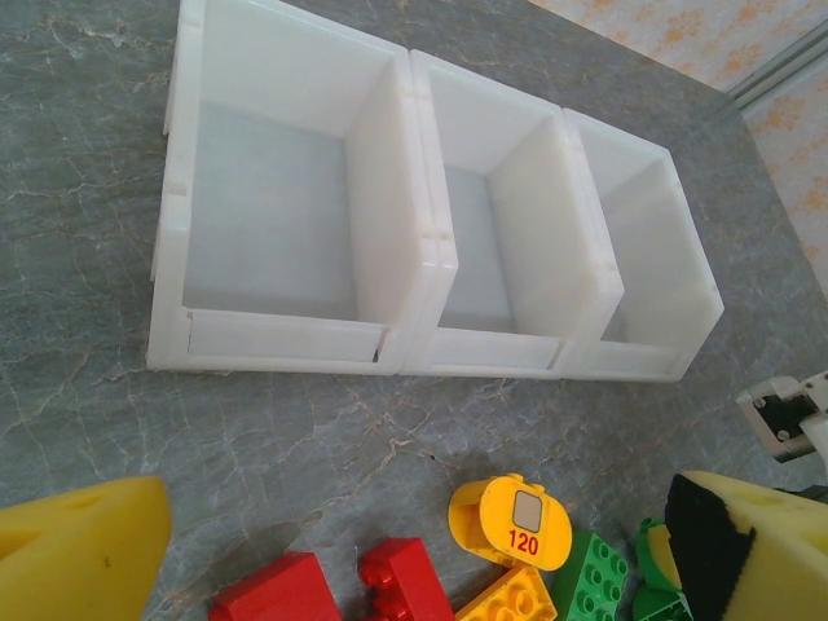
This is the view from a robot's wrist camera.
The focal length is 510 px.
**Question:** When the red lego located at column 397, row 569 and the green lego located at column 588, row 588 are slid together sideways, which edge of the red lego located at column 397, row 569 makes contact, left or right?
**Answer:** right

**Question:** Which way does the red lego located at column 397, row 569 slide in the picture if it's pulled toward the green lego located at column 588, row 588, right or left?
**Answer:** right

